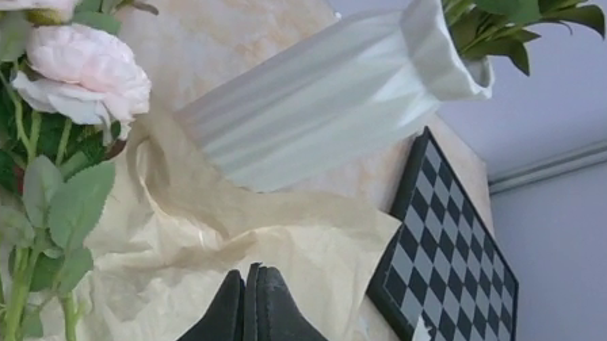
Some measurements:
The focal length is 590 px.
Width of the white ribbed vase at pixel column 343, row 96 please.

Approximately 77 millimetres

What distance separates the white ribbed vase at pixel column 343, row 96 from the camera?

Approximately 324 millimetres

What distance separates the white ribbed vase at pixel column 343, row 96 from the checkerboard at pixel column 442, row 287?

Approximately 456 millimetres

